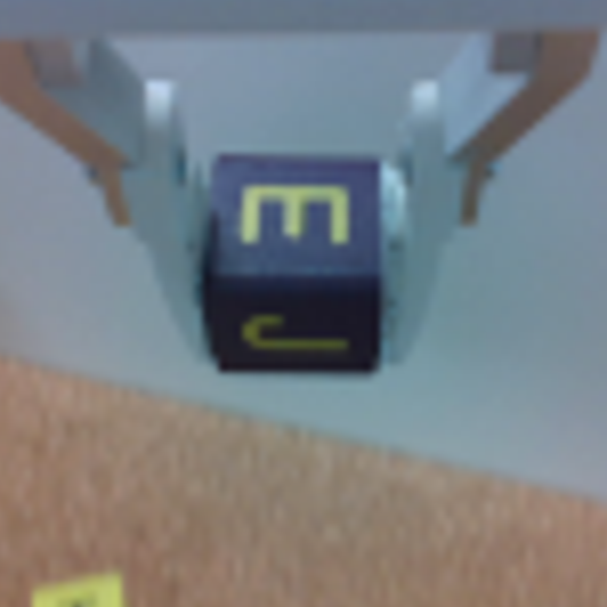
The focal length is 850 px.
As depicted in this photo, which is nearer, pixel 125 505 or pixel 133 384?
pixel 125 505

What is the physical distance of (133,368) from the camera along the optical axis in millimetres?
467

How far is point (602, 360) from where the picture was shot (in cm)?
39.8

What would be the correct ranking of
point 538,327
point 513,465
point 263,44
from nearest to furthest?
point 263,44, point 538,327, point 513,465

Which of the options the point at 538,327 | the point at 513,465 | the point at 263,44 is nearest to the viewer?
the point at 263,44

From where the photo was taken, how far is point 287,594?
38.6cm

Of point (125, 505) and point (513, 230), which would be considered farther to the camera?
point (125, 505)

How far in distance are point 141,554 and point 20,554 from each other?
0.05 meters

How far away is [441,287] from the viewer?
39.4 cm

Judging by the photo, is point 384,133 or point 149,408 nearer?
point 384,133

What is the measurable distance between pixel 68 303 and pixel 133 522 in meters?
0.12

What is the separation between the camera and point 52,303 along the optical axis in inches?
17.87

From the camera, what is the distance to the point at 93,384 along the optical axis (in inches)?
18.69

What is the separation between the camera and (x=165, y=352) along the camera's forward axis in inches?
17.94

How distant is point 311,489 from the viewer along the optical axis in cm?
43.3

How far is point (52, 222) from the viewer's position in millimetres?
423

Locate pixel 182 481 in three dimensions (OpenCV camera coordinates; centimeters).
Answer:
(-6.1, 9.0, 43.0)

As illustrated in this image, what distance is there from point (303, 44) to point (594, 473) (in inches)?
10.23

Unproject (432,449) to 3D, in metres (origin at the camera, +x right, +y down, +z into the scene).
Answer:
(0.069, 0.078, 0.450)

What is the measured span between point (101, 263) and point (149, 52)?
0.12 metres

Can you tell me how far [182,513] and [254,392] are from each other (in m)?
0.08

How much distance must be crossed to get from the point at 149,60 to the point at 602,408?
0.870 ft

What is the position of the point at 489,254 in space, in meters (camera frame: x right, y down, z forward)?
(0.083, -0.022, 0.378)
